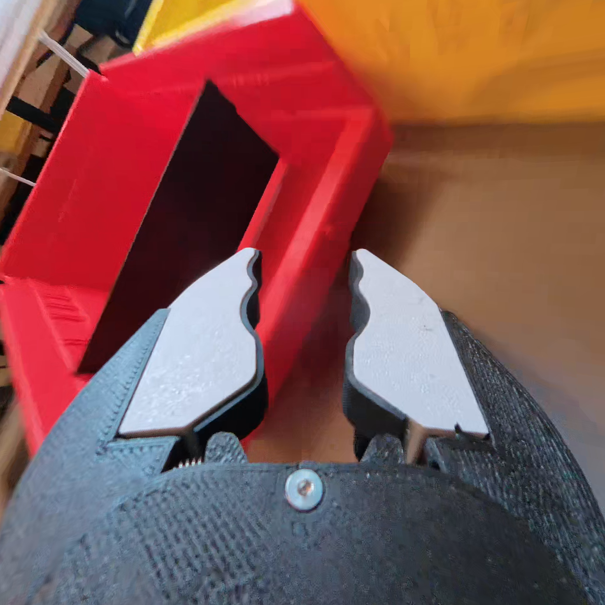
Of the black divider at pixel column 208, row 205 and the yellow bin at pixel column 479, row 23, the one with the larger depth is the black divider.
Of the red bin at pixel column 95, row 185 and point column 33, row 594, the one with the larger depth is the red bin at pixel column 95, row 185.
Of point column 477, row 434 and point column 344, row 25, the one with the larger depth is point column 344, row 25.
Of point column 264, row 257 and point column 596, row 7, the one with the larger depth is point column 264, row 257.
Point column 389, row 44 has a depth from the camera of 12.6 cm.
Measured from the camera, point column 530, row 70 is 11.7 cm away.
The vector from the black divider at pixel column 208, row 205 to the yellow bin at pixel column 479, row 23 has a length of 17.2 cm.
